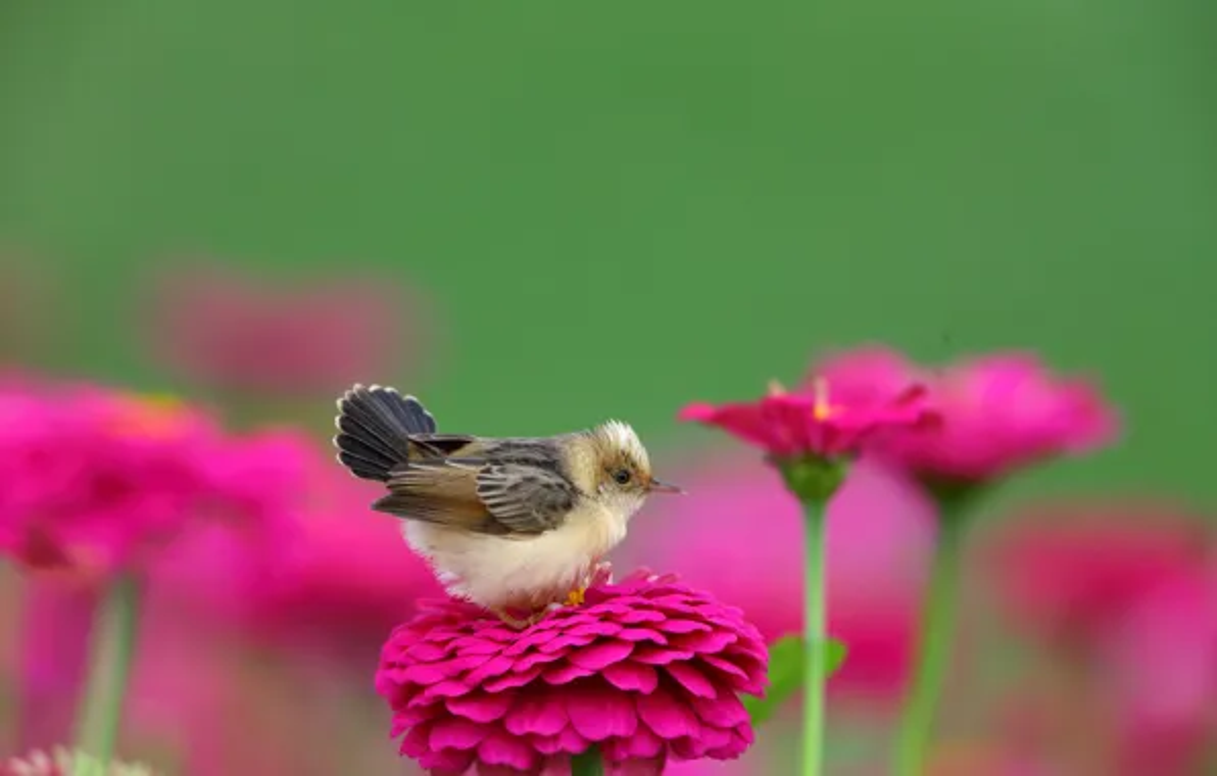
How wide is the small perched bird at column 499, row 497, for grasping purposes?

Roughly 4.1 centimetres.

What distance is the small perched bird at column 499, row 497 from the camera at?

The camera is 73.5 centimetres from the small perched bird at column 499, row 497.

